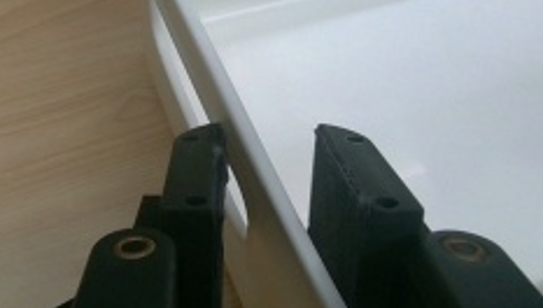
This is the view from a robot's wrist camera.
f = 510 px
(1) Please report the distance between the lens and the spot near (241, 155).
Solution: 9.7 cm
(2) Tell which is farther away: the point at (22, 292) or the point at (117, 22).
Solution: The point at (117, 22)
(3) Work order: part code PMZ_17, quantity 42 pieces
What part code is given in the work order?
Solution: PMZ_17
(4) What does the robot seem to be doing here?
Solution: Gripping a tray's edge
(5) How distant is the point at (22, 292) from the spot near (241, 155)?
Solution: 10.3 cm
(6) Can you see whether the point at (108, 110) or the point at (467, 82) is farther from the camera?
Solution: The point at (467, 82)
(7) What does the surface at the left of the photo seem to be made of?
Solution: It looks like wood or a wood-grain laminate.
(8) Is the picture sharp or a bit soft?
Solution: It is a bit soft and low in detail.
